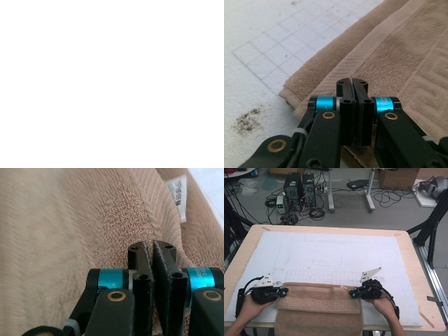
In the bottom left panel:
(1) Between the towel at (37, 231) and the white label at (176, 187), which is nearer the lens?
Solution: It's the white label.
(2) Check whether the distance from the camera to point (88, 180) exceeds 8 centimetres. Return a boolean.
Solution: True
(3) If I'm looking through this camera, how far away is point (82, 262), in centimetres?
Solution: Depth: 13.1 centimetres.
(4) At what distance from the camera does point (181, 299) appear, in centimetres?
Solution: Depth: 8.0 centimetres.
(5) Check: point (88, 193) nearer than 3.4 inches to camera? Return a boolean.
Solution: False
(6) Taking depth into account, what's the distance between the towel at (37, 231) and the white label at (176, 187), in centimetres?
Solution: I'd say 10.0 centimetres.
